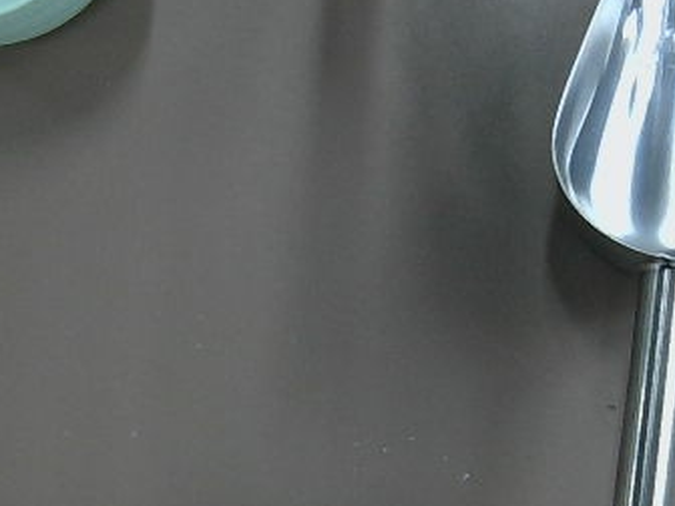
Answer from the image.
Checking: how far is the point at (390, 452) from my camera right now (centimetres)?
About 36 centimetres.

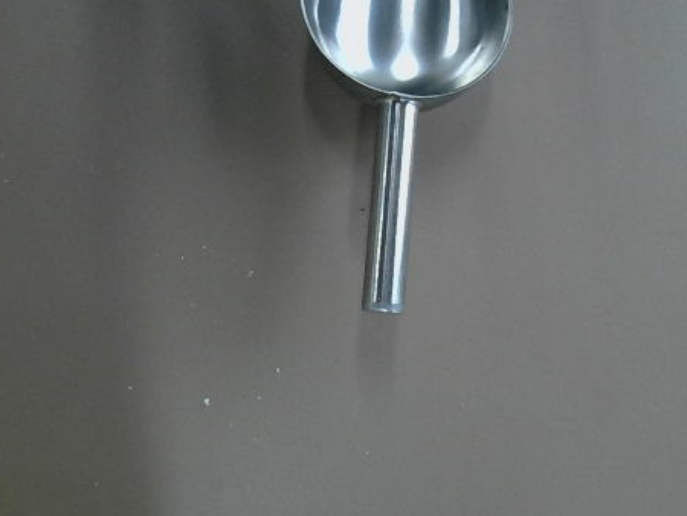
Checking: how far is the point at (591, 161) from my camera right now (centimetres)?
About 37 centimetres.

